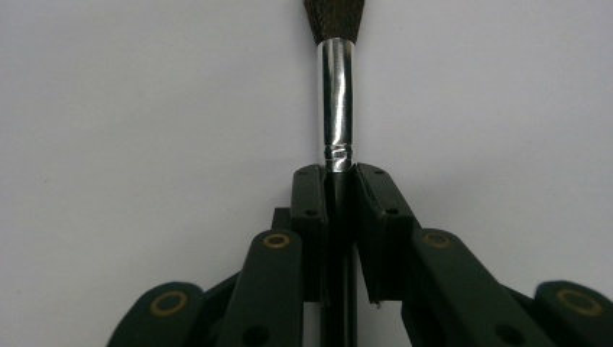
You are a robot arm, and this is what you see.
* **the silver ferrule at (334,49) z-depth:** 3.7 inches
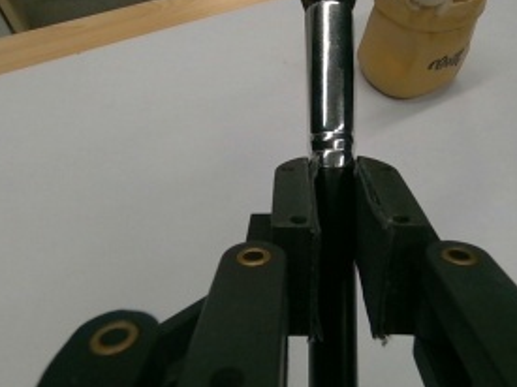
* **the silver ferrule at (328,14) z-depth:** 3.7 inches
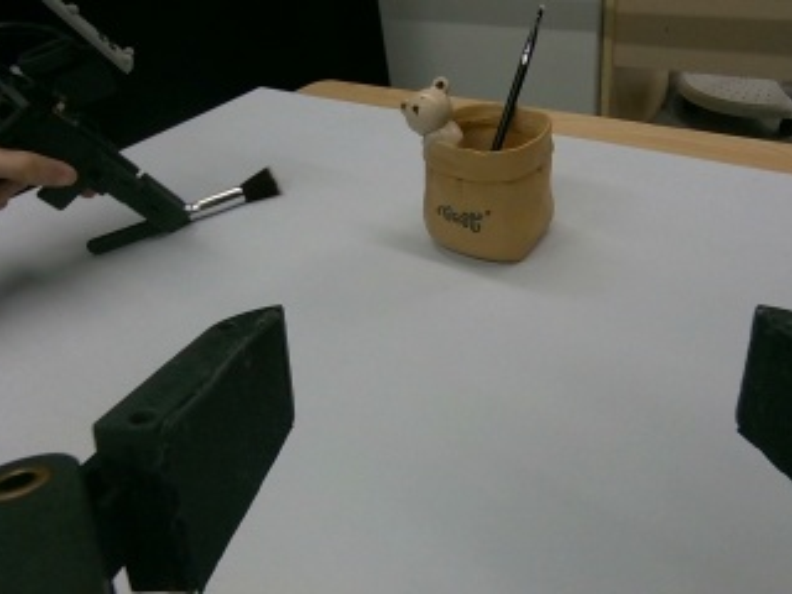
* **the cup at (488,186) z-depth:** 12.0 inches
